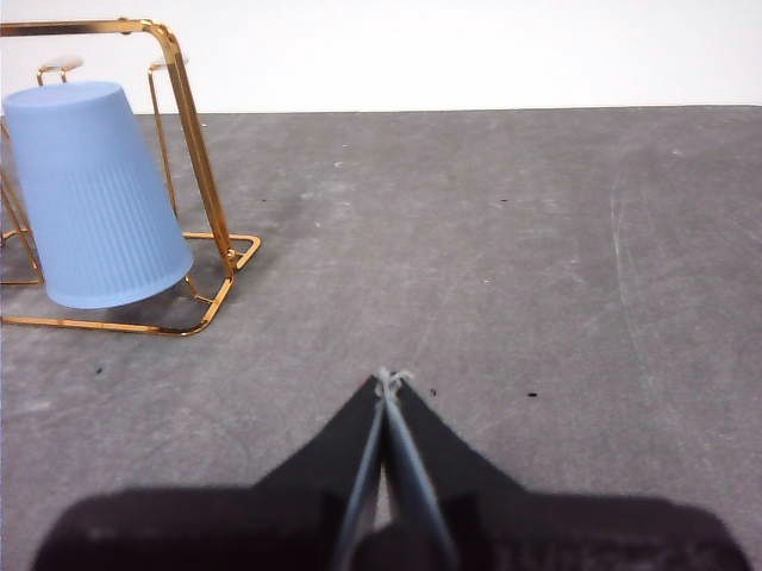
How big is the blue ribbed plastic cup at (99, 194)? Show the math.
Actual size ≈ 11.8 cm
Endpoints: (72, 83), (126, 302)
Size in the image = √((126 − 72)² + (302 − 83)²) = 226 px
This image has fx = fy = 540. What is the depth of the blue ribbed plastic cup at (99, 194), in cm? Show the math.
Distance = focal length × actual size ÷ size in the image = 540 × 11.8 ÷ 226 = 28.2 cm
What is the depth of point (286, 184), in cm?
53.8
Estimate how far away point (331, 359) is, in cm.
31.6
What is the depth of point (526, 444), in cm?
25.9
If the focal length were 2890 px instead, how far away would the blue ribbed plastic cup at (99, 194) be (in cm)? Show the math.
Distance = focal length × actual size ÷ size in the image = 2890 × 11.8 ÷ 226 = 150.9 cm
